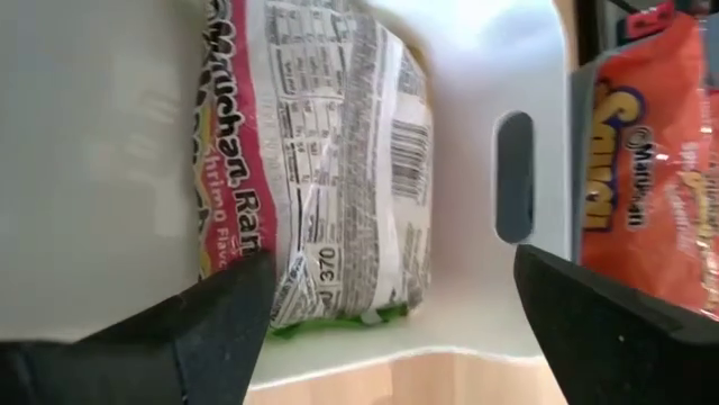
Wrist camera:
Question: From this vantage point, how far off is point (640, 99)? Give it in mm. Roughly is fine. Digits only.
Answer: 141

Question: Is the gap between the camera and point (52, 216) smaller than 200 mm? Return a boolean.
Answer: true

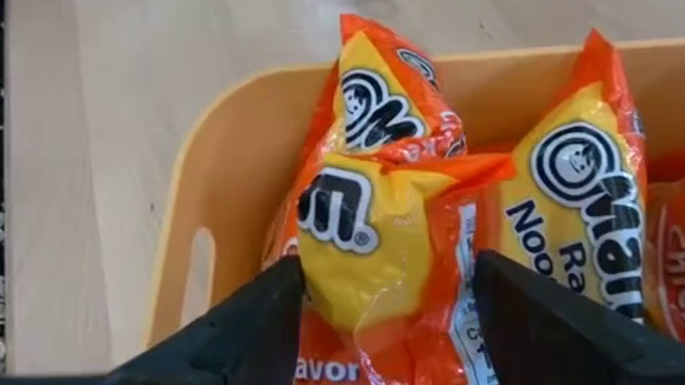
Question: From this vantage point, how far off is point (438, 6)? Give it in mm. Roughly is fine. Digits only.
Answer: 267

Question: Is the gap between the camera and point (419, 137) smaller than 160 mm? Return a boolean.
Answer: true

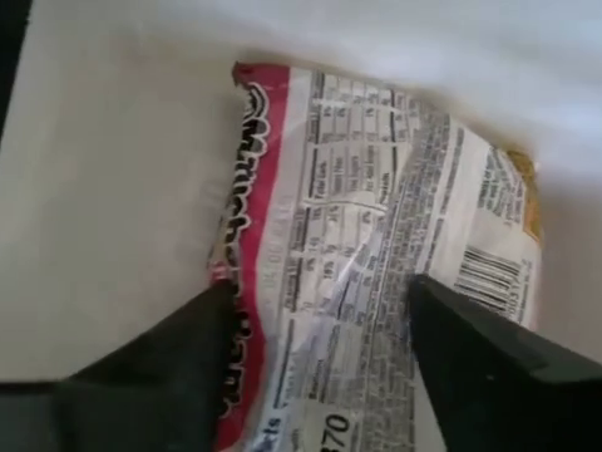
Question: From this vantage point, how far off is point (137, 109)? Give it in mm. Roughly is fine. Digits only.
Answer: 116

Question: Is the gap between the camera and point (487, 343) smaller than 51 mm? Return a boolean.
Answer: false

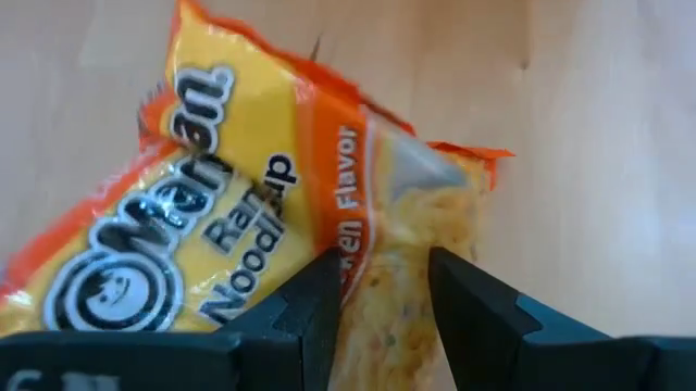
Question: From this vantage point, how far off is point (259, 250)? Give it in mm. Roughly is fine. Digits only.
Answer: 91

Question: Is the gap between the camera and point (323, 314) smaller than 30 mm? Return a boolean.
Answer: false

